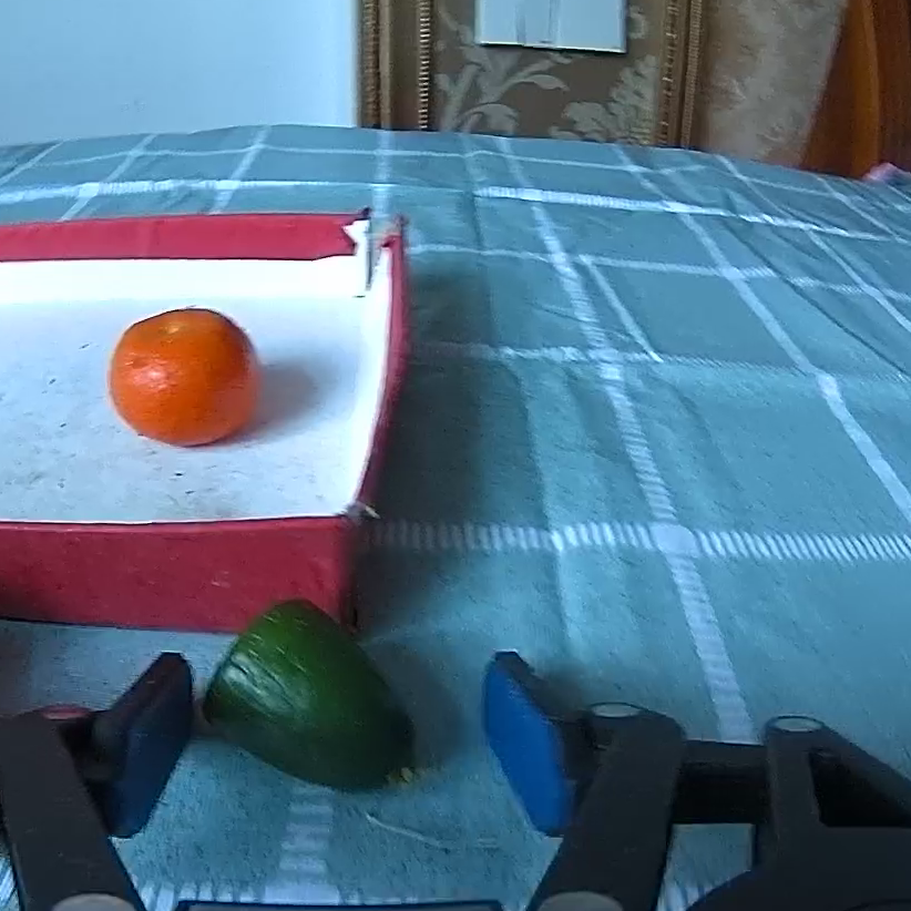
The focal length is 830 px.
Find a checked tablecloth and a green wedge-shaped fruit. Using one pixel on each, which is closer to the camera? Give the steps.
Checked tablecloth: at (734, 457), depth ≈ 23.9 cm
Green wedge-shaped fruit: at (307, 712), depth ≈ 14.0 cm
Depths: 14.0 < 23.9
Answer: green wedge-shaped fruit
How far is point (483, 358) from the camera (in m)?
0.29
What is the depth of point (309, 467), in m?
0.23
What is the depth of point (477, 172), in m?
0.50
